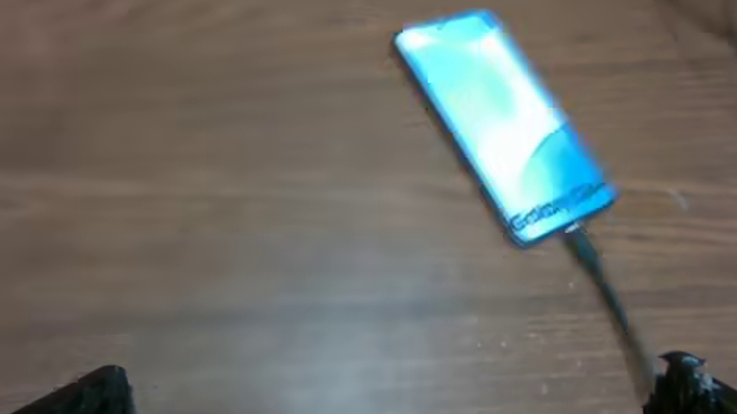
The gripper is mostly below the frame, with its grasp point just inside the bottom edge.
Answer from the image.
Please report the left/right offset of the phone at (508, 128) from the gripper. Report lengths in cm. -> Right by 7.8 cm.
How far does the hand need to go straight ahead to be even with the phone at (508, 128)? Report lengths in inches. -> 9.0 in.
